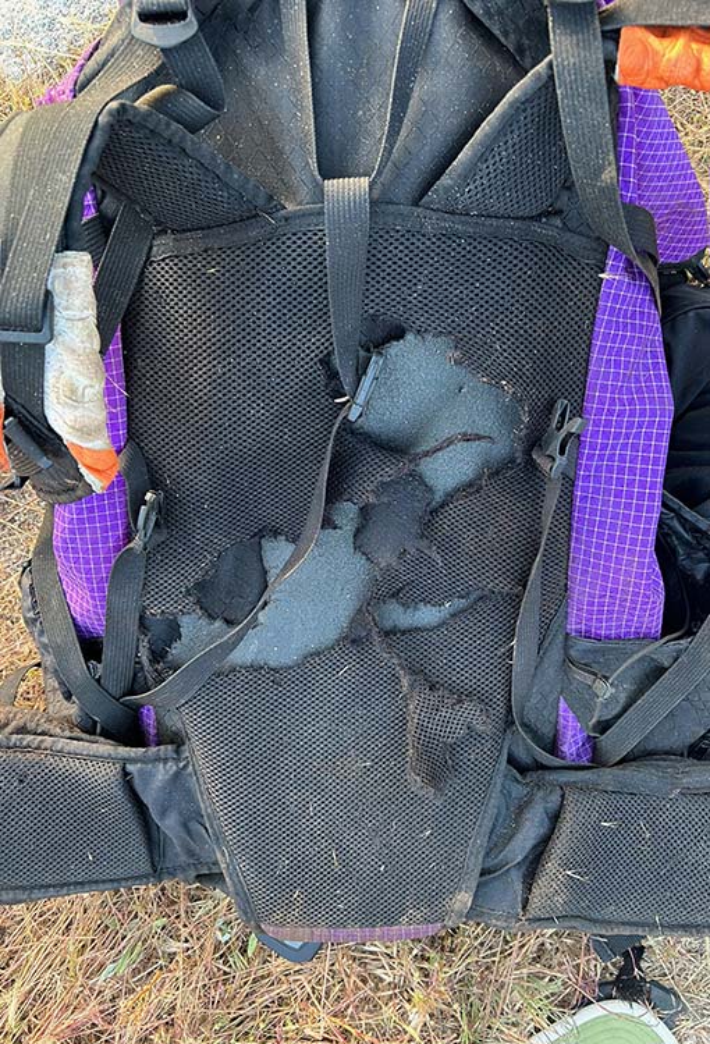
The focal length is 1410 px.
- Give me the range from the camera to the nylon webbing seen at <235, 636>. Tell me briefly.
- About 964mm from the camera.
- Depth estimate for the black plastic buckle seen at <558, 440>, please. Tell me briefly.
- Depth: 922mm.
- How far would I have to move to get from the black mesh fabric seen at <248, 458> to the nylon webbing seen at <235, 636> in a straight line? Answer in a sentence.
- They're about 124mm apart.
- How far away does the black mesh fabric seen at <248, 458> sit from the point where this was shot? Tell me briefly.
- Around 937mm.
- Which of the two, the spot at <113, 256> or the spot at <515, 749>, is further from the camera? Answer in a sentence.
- The spot at <515, 749> lies farther out.
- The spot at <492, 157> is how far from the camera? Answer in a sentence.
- I'd estimate 867mm.
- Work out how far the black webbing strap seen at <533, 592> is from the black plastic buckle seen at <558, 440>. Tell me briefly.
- roughly 110mm
